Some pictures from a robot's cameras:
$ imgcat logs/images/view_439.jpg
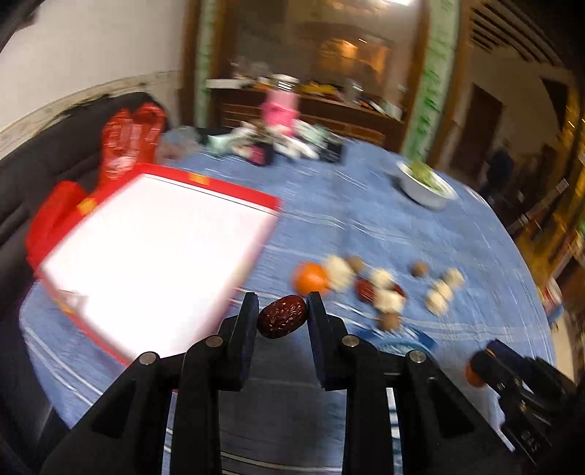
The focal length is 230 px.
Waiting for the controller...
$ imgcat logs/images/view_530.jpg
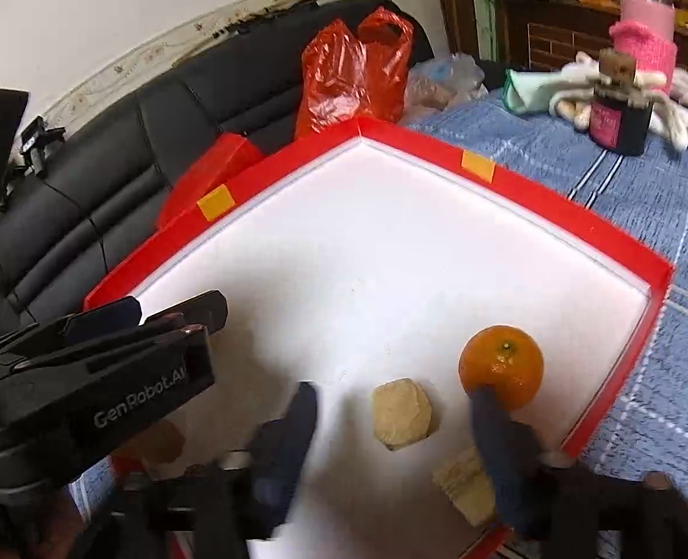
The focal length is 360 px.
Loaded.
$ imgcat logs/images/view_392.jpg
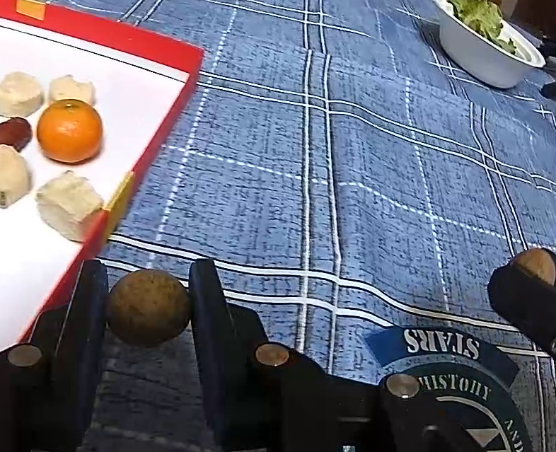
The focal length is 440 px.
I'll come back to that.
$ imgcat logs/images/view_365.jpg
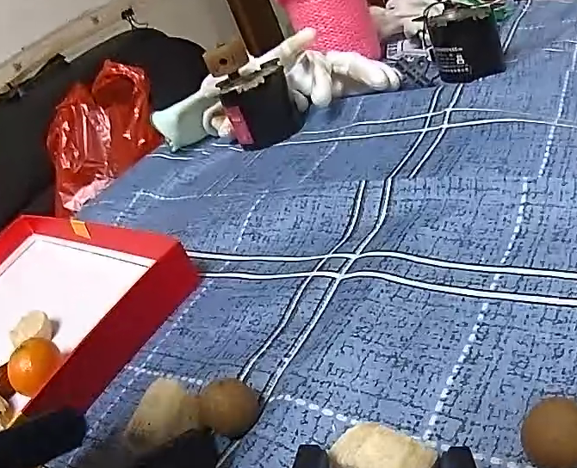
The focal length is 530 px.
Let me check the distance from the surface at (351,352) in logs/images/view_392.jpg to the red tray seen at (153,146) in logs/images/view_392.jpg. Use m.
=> about 0.135 m
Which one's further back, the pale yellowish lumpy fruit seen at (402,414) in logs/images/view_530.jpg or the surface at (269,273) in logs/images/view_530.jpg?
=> the surface at (269,273) in logs/images/view_530.jpg
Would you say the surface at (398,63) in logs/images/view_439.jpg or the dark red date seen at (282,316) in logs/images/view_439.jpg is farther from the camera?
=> the surface at (398,63) in logs/images/view_439.jpg
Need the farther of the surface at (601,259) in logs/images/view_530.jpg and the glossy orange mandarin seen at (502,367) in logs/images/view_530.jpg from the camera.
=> the surface at (601,259) in logs/images/view_530.jpg
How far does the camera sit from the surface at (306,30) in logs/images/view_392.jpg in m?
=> about 0.382 m
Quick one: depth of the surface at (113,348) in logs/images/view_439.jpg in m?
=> about 0.141 m
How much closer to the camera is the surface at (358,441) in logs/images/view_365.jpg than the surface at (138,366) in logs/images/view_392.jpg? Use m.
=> 0.038 m
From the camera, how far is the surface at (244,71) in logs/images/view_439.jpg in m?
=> about 1.222 m
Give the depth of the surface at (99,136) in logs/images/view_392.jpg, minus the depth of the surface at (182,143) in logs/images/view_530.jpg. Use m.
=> -0.665 m
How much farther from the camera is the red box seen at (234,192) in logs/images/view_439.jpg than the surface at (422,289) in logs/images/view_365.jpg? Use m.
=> 0.104 m
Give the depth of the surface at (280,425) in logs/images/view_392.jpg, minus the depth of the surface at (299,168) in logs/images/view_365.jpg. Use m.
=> -0.301 m
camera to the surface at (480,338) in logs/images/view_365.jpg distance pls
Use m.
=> about 0.183 m
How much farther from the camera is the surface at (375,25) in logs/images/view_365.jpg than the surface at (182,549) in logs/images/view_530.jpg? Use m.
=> 0.400 m
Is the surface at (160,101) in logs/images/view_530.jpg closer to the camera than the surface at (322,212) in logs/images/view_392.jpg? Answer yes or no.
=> no
